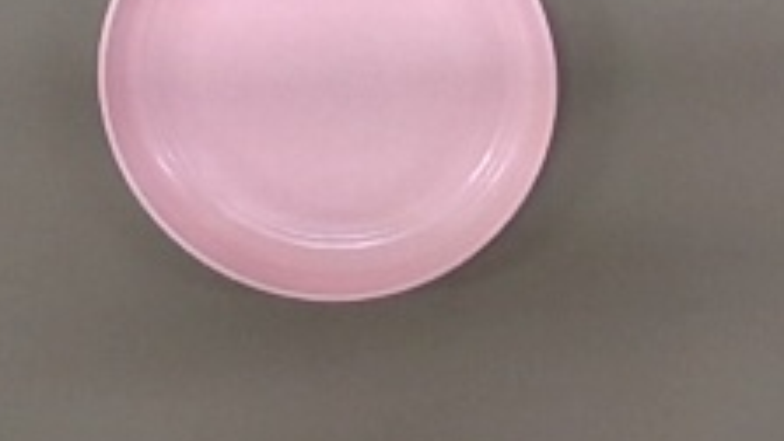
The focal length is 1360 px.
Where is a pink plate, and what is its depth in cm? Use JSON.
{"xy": [327, 71], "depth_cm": 60.5}
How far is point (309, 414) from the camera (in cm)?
65.6
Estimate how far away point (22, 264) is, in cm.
63.5
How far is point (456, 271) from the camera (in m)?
0.635
